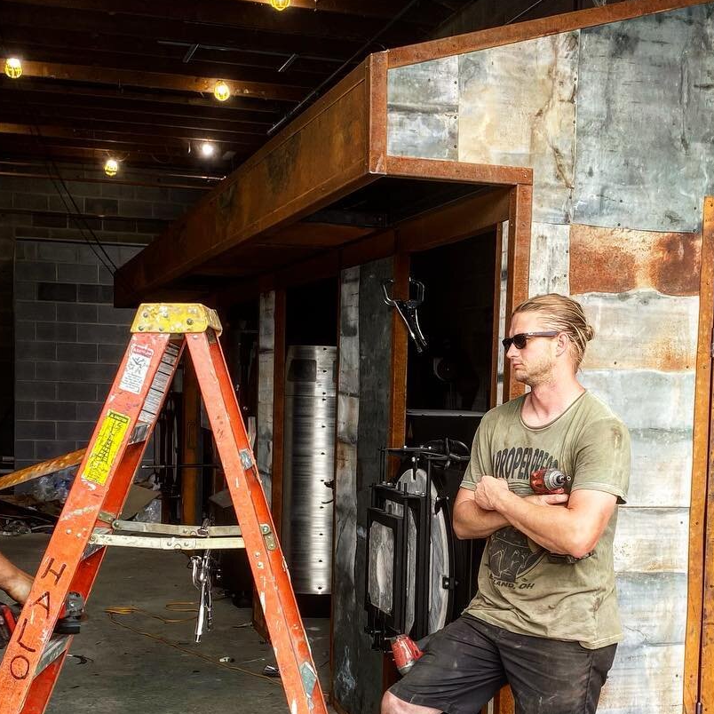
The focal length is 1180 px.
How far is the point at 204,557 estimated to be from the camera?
328 cm

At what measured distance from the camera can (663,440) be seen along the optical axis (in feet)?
11.4

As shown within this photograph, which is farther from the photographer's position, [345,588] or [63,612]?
[345,588]

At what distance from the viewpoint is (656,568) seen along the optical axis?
3.46 m

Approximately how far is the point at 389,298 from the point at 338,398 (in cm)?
106

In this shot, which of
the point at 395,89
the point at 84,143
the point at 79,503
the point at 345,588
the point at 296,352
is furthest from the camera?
the point at 84,143

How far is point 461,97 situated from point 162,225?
9633 mm

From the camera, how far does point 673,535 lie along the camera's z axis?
137 inches

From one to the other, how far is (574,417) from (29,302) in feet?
33.4

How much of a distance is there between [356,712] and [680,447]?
209 cm

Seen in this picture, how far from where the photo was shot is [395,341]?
4.47 meters

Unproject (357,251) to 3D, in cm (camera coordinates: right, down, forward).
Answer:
(1, -44, 505)

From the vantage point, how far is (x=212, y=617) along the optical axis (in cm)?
707

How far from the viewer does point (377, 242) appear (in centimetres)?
474

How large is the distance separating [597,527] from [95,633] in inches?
180

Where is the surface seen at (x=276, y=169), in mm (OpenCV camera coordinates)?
(-285, -674, 4388)

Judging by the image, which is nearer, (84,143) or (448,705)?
(448,705)

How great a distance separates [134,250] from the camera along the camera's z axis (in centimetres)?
1262

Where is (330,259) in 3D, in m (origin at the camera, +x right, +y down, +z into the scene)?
(-0.12, -0.45, 5.55)

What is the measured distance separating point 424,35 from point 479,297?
1.67 m

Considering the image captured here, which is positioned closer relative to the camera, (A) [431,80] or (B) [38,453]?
(A) [431,80]

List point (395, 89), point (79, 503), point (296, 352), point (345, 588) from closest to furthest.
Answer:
point (79, 503) → point (395, 89) → point (345, 588) → point (296, 352)

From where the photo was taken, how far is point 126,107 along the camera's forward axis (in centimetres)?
810
